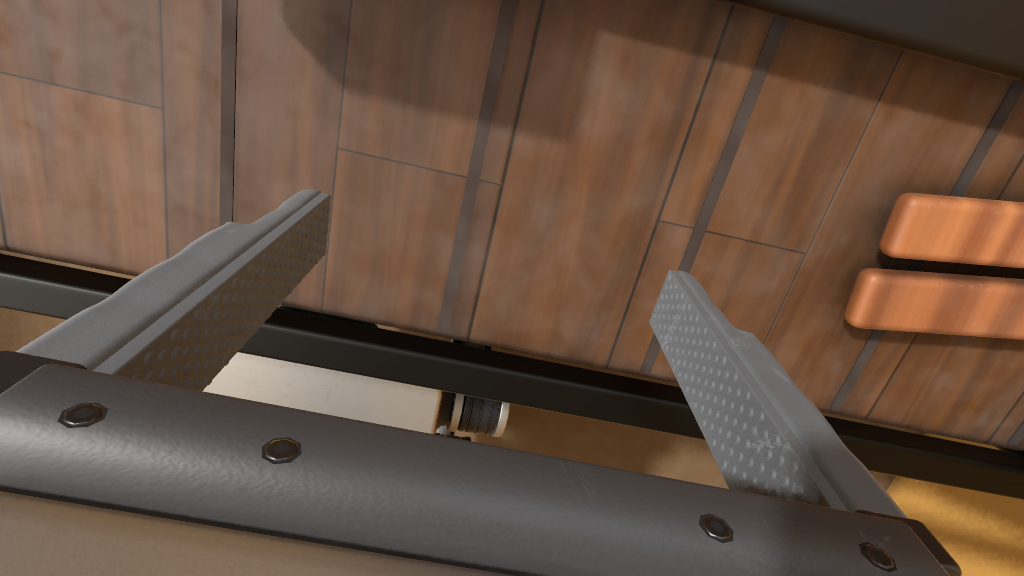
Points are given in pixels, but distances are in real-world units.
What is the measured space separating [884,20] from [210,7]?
0.446 metres

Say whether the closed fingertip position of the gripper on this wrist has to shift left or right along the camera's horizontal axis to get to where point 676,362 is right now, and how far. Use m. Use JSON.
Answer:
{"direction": "right", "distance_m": 0.060}

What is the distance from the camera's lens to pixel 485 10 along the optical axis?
1.250 ft

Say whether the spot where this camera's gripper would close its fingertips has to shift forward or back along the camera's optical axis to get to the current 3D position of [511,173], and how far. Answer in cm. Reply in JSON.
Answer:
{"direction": "forward", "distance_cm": 21.9}

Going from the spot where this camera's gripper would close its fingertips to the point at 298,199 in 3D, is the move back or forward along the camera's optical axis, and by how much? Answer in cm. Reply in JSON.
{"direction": "back", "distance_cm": 2.6}

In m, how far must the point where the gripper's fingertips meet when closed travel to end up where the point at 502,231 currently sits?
0.241

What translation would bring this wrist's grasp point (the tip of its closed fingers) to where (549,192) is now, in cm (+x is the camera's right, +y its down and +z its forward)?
(3.5, -6.6, 22.5)

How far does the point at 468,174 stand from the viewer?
0.426m

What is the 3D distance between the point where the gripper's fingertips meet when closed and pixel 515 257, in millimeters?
248

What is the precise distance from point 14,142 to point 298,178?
215 millimetres

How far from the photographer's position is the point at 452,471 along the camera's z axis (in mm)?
72

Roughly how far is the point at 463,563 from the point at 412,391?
620 mm

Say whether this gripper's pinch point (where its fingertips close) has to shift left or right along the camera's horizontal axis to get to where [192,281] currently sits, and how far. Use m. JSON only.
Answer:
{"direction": "left", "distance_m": 0.065}

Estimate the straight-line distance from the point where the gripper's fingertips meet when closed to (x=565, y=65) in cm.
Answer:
24.5

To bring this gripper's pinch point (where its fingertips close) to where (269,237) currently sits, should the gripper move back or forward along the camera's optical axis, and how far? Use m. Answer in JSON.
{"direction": "back", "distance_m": 0.056}

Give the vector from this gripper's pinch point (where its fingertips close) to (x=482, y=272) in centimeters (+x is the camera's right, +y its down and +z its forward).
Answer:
(-2.0, -0.3, 25.3)

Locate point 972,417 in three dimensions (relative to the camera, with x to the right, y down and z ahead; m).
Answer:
(0.442, 0.124, 0.522)

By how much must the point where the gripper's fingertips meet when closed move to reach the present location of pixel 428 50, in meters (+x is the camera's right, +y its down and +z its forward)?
(-0.055, -0.161, 0.183)

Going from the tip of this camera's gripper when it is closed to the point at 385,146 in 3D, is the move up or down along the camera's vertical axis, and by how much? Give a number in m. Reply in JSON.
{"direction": "up", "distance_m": 0.099}

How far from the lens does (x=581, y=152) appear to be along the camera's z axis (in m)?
0.421
